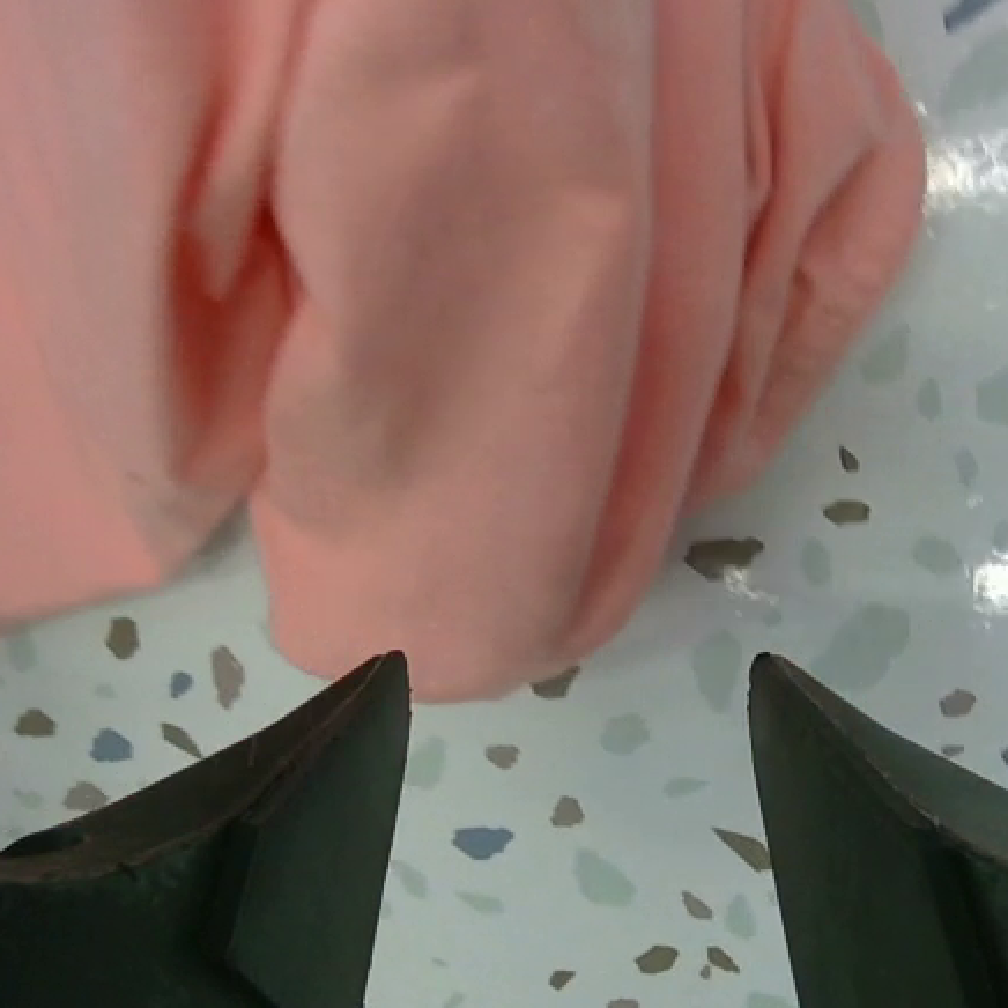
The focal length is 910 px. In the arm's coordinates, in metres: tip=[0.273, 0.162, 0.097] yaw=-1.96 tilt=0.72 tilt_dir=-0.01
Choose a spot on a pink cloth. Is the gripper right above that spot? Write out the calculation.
Pink cloth: pixel (465, 287)
Spot straight below the gripper: (684, 570)
Error right in the picture ≈ -0.020 m
Error up in the picture ≈ 0.062 m
Picture right, in the arm's axes = (cos(yaw), sin(yaw)) = (cos(-1.96), sin(-1.96)) = (-0.379, -0.925)
Picture up, in the arm's axes = (-sin(yaw), cos(yaw)) = (0.925, -0.379)
Move = error right × picture right + error up × picture up = -0.020 × (-0.379, -0.925) + 0.062 × (0.925, -0.379) = (0.065, -0.005) m
Target = tip + move = (0.273, 0.162) + (0.065, -0.005) = (0.338, 0.157) m
Distance to move = √(0.065² + (-0.005)²) = 0.065 m
Lined up (within 0.02 m)? 0.065 ≥ 0.02, so no
